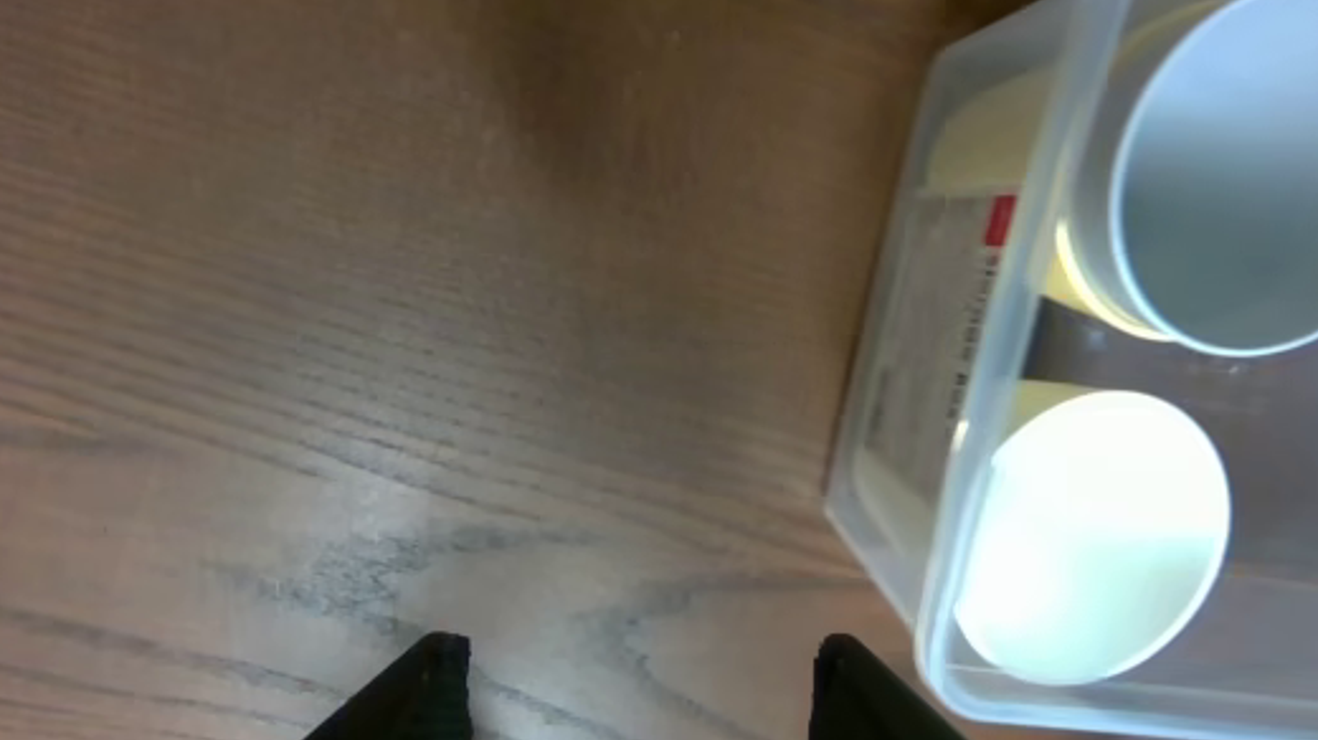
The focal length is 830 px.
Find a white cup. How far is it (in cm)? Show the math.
Pixel: (1103, 525)
Edge pixels: (1066, 682), (1135, 394)
Size in the image = sqrt((1135 - 1066)^2 + (682 - 394)^2) = 296 px
Real size ≈ 7.2 cm
Distance = focal length * real size / size in the image = 830 * 7.2 / 296 = 20.2 cm
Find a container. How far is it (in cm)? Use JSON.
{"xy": [1293, 672], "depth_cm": 34.4}
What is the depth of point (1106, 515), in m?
0.206
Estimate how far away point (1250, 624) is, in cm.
33.4
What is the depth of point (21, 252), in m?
0.234
